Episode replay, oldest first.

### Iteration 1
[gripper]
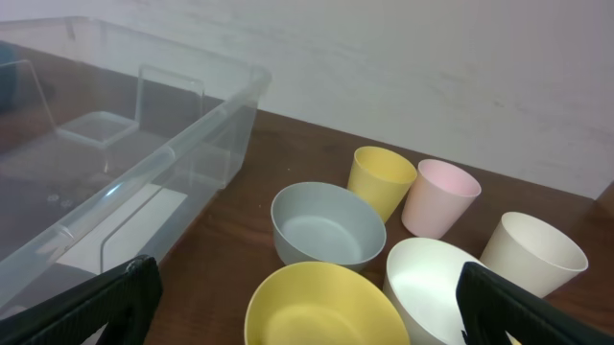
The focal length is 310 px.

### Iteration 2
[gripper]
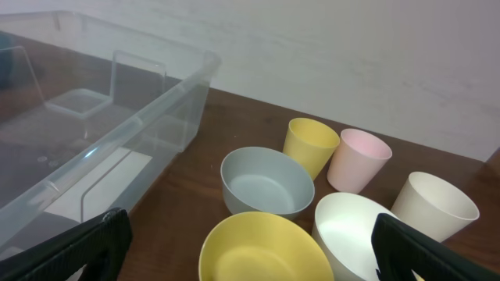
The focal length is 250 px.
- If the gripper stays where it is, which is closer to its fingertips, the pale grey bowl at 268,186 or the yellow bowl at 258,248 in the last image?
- The yellow bowl
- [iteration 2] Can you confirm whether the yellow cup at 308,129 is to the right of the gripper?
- Yes
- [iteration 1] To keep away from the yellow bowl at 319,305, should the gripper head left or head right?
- Left
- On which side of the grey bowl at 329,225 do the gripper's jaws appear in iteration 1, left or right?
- Left
